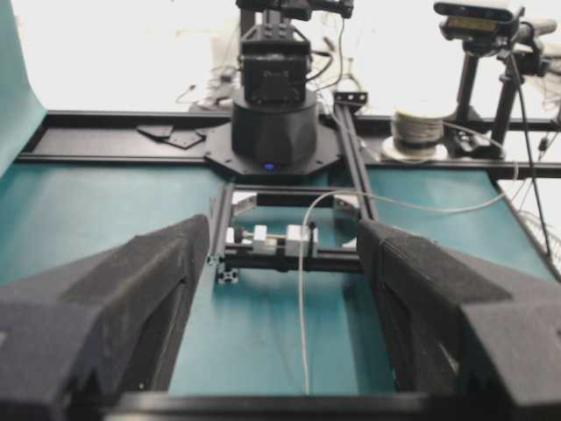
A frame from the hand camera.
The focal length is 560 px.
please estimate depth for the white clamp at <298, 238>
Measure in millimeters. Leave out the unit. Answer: 567
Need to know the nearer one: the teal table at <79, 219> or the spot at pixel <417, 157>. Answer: teal table at <79, 219>
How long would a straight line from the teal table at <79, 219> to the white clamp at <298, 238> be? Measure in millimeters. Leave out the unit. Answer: 292
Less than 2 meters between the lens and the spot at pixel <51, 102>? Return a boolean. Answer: true
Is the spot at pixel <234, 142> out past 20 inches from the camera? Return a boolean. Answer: true
